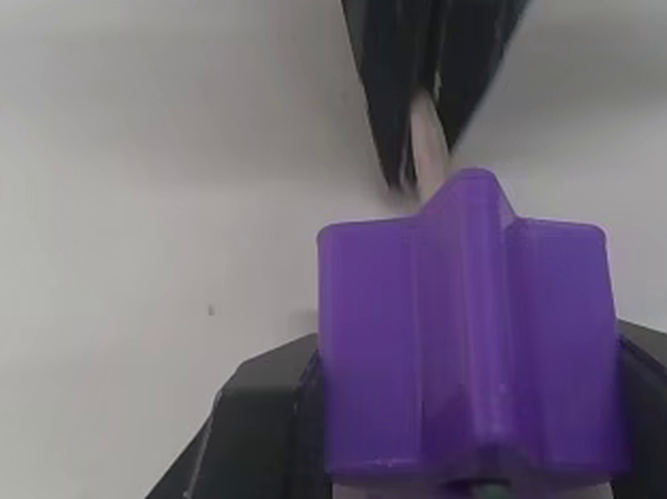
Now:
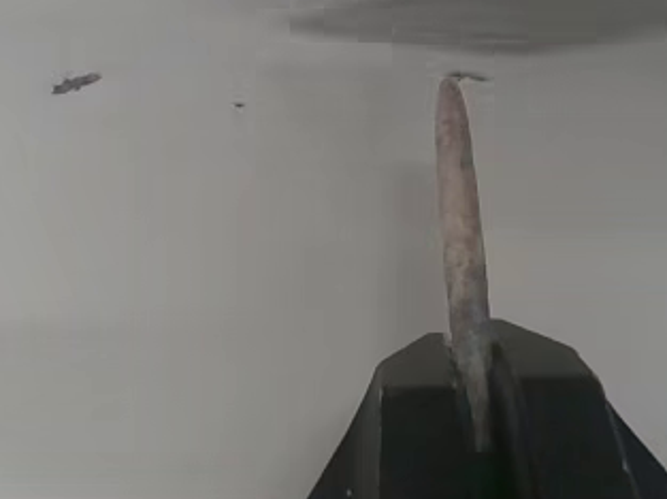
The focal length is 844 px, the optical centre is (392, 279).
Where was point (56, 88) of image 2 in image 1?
out of view
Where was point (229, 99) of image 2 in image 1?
out of view
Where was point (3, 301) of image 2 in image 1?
out of view
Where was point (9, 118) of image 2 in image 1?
out of view
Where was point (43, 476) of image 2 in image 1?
out of view
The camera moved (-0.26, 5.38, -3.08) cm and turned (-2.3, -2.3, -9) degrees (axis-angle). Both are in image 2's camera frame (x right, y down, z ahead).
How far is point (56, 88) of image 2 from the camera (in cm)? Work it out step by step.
In image 1: out of view, so can't triangulate
Depth ≈ 12.7 cm
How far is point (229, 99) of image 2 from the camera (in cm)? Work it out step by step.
In image 1: out of view, so can't triangulate
Depth ≈ 12.7 cm
